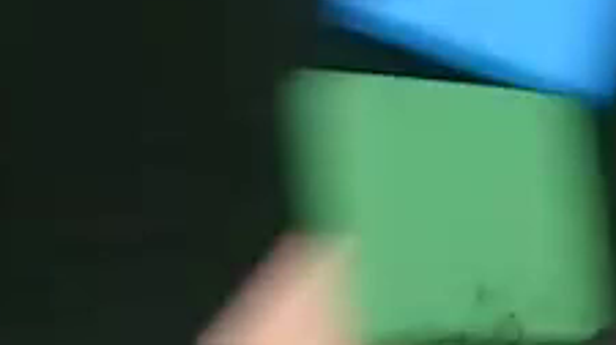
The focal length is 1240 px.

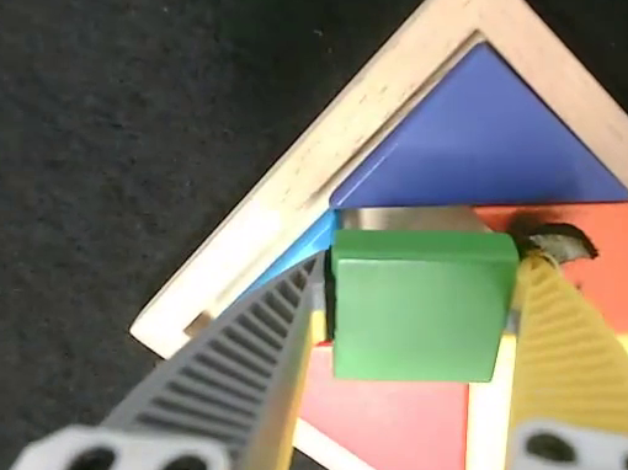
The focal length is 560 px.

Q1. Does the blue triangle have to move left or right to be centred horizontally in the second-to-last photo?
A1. Left.

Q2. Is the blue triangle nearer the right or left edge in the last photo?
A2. Right.

